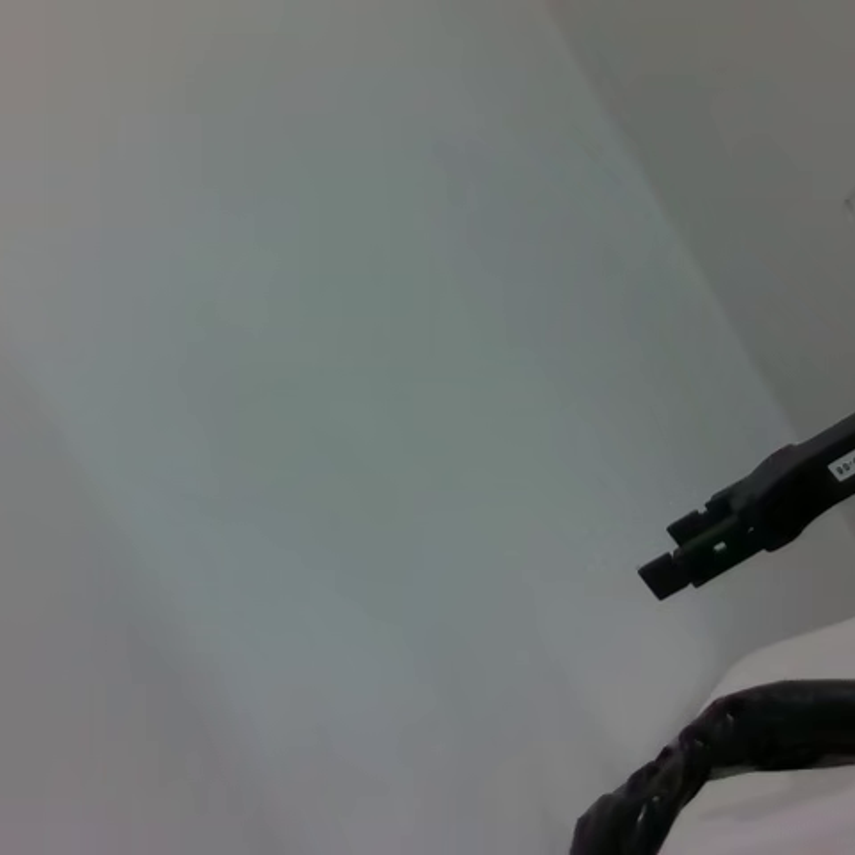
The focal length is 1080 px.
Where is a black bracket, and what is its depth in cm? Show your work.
Position in the image: (761, 517)
Endpoints: (744, 477), (790, 543)
Apparent span = √((790 - 744)² + (543 - 477)²) = 80 px
True span ≈ 2.4 cm
Distance from the camera = focal length · true span / apparent span = 1080 · 2.4 / 80 = 32.4 cm
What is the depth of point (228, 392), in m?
0.485
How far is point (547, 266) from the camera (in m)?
0.633
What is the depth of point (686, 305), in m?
0.694
